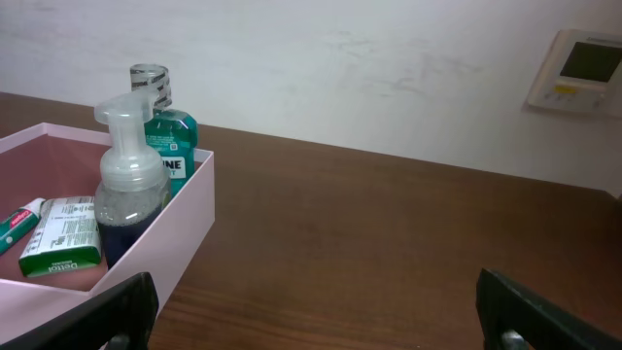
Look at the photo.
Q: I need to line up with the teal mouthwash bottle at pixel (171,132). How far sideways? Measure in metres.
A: Left by 0.128 metres
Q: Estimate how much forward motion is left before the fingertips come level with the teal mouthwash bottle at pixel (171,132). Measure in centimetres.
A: About 20.7 centimetres
